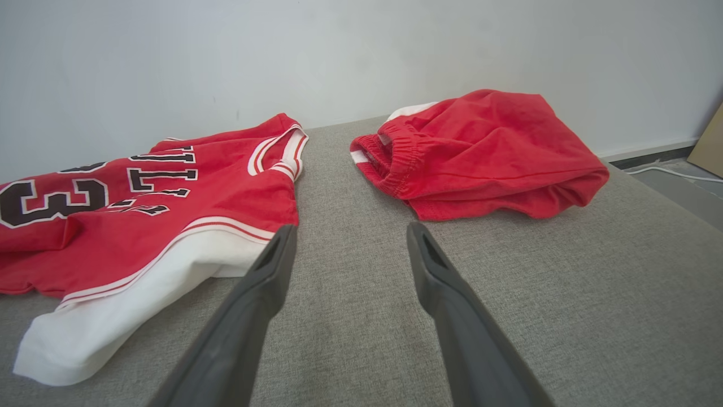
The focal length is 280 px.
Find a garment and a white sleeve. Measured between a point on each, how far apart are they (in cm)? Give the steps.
Garment: pixel (473, 154), depth ≈ 19.6 cm
White sleeve: pixel (76, 335), depth ≈ 14.1 cm
Offset across the image ≈ 25.6 cm
Depth offset = 19.6 - 14.1 = 5.5 cm
Straight-line distance = sqrt(offset across the image^2 + depth offset^2) = sqrt(25.6^2 + 5.5^2) = 26.2 cm
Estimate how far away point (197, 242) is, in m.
0.169
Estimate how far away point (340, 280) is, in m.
0.182
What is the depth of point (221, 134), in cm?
33.4
